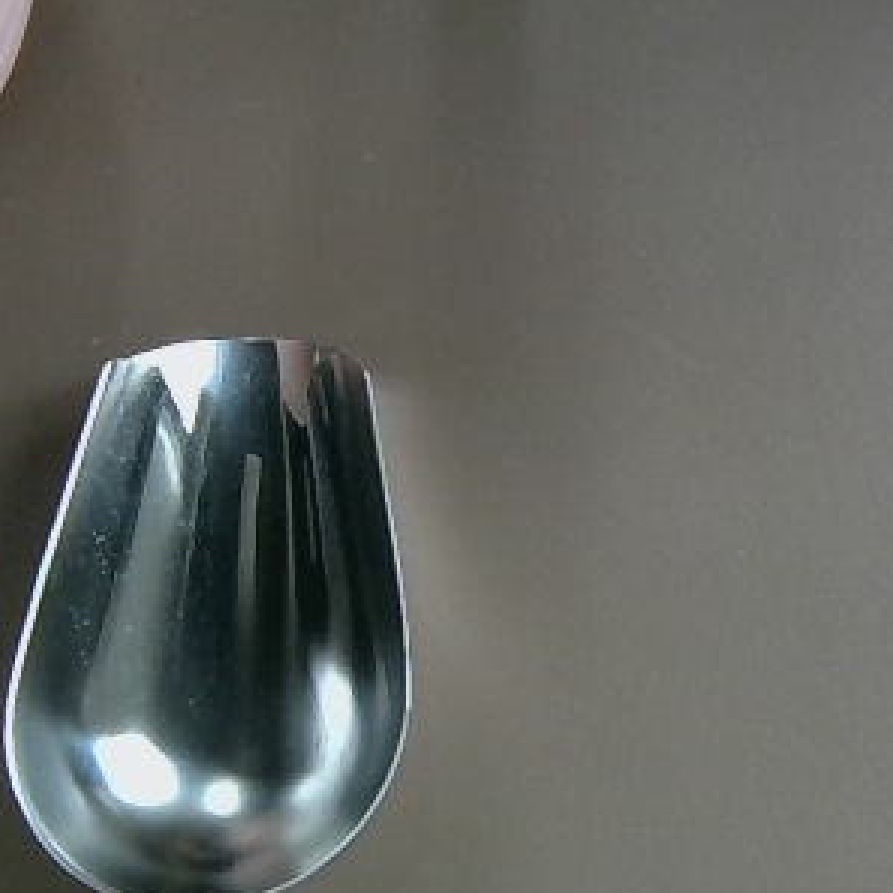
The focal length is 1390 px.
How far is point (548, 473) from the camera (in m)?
0.373
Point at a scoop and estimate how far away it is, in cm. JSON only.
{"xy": [211, 662], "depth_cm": 35.2}
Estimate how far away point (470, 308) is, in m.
0.376
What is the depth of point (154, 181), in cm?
38.0
